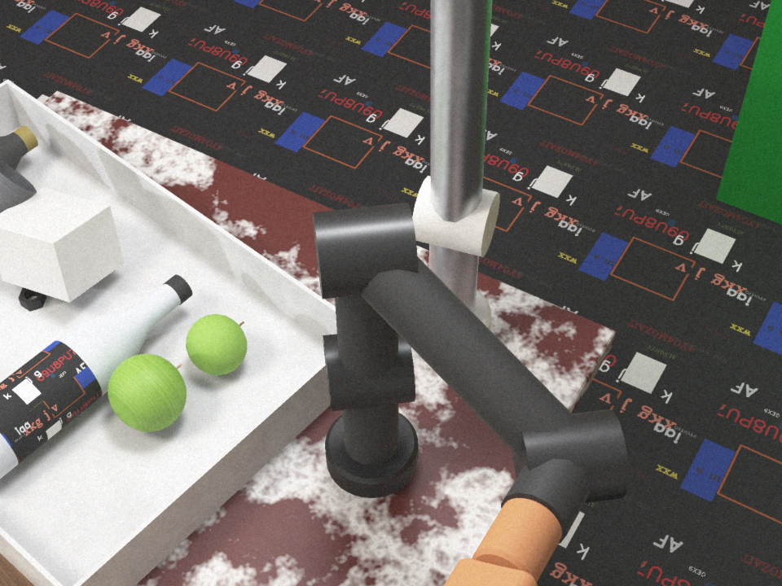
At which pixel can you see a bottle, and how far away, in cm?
(75, 372), 127.4 cm

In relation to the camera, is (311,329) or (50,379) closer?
(50,379)

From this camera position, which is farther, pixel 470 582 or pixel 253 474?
pixel 253 474

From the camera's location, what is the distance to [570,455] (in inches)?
38.19

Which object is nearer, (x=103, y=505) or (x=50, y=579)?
(x=50, y=579)

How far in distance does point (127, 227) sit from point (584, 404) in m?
0.892

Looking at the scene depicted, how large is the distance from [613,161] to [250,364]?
1.252 metres

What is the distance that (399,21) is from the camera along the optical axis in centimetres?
269.4

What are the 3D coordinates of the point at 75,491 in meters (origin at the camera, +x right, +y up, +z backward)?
(-0.320, -0.201, -1.264)

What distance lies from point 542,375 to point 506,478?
13.7cm

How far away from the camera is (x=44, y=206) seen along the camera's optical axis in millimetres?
1394

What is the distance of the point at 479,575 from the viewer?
0.904 metres

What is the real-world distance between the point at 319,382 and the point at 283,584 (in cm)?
20.8

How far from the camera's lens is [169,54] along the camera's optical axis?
8.639ft

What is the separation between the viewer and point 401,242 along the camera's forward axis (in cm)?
98.6

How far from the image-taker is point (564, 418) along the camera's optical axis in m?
0.988

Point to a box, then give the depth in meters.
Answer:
(58, 244), 1.330 meters

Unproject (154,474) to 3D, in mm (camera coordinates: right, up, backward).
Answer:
(-242, -185, -1276)

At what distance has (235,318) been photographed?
140.3 centimetres
